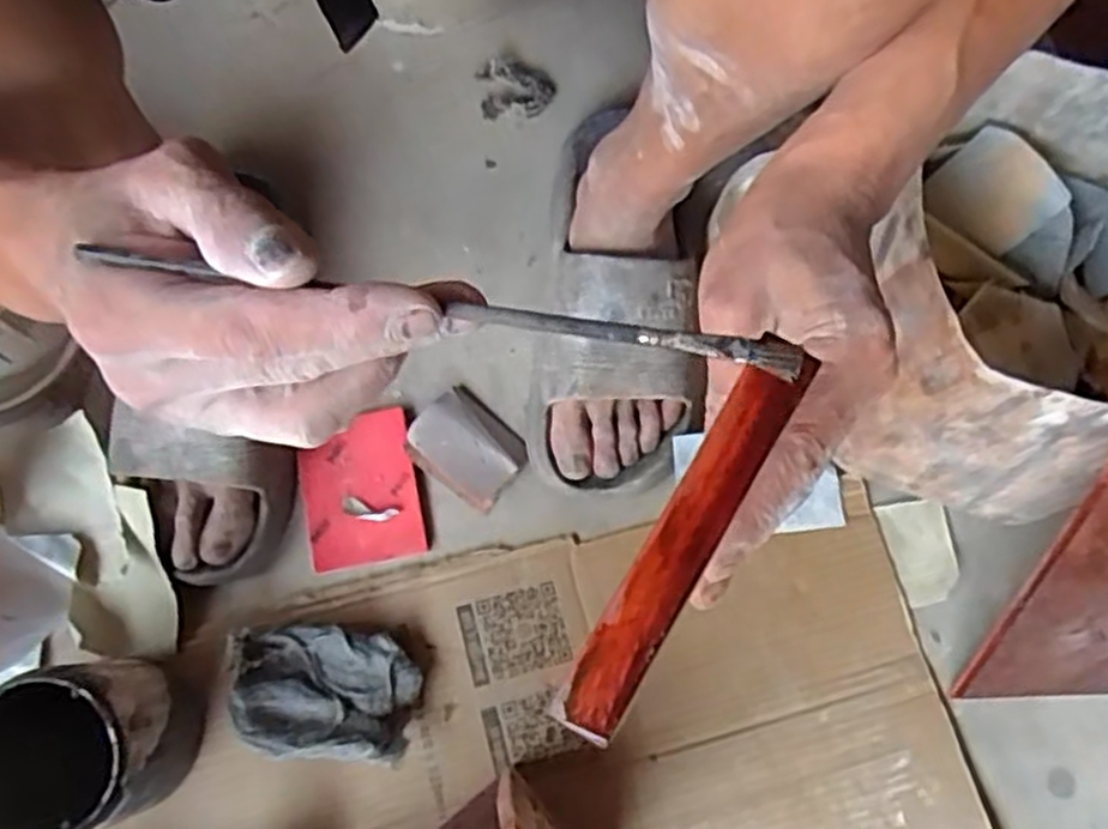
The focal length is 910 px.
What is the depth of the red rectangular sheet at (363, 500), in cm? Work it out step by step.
Edge pixels: (360, 415), (387, 561)
Physical size across the view: about 9.9 cm
Size in pixels = sqrt((387 - 360)^2 + (561 - 415)^2) = 148 px
Distance from the camera = focal length * physical size / size in pixels = 910 * 9.9 / 148 = 60.9 cm
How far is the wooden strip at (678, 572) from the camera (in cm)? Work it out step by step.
Edge pixels: (775, 375), (575, 732)
Physical size across the view: about 11.1 cm
Size in pixels = sqrt((775 - 575)^2 + (732 - 375)^2) = 409 px
Distance from the camera = focal length * physical size / size in pixels = 910 * 11.1 / 409 = 24.7 cm
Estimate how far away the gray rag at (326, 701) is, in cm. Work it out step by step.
Edge pixels: (228, 692), (422, 692)
Physical size across the view: about 11.9 cm
Size in pixels = 422 - 228 = 194 px
Distance from the camera = focal length * physical size / size in pixels = 910 * 11.9 / 194 = 55.8 cm
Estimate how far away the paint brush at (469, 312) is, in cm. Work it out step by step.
Edge pixels: (74, 246), (802, 366)
Physical size across the view: about 20.3 cm
Size in pixels = sqrt((802 - 74)^2 + (366 - 246)^2) = 738 px
Distance from the camera = focal length * physical size / size in pixels = 910 * 20.3 / 738 = 25.0 cm
